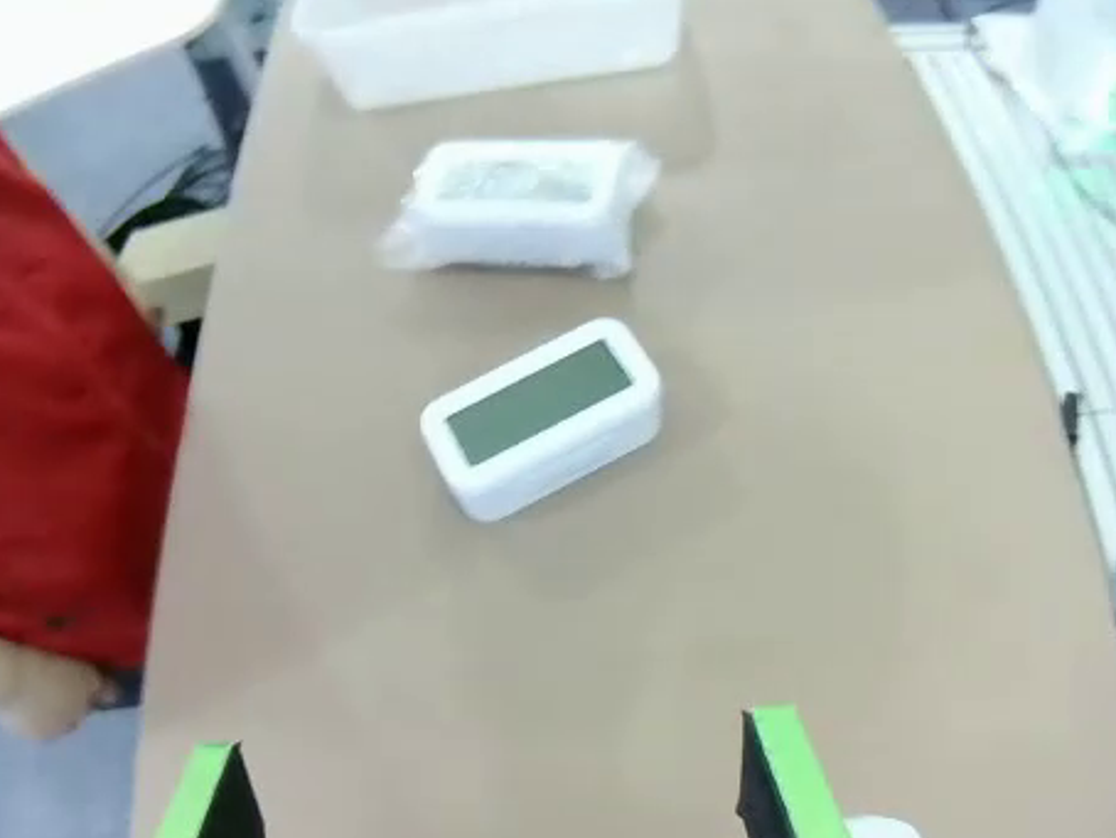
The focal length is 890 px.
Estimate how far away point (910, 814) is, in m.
0.42
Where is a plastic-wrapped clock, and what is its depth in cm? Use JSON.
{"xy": [519, 207], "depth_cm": 57.7}
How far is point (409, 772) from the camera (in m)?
0.48
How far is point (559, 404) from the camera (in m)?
0.51
